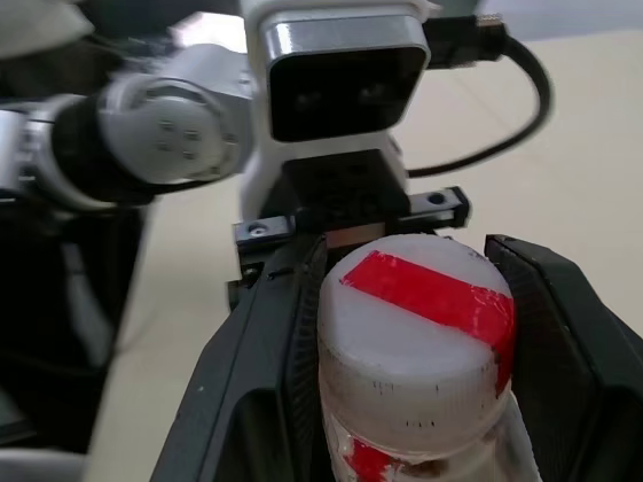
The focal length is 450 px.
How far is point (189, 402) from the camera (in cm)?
6.0
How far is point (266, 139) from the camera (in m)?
0.146
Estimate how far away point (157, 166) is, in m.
0.233
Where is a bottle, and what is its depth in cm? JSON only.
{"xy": [416, 310], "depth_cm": 8.1}
